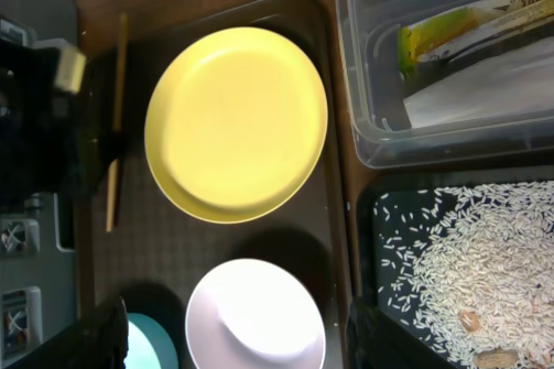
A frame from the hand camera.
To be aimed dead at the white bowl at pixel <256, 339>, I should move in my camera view down.
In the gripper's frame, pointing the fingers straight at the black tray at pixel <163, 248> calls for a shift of 75 mm to the left and 136 mm down.
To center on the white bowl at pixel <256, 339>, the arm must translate right.
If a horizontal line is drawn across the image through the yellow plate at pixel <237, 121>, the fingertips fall below it.
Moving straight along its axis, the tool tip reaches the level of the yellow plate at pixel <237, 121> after 278 mm.
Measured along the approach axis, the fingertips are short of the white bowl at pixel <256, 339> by 172 mm.
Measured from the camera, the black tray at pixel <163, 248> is 379 mm away.
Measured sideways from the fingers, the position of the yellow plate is 3 mm to the right.
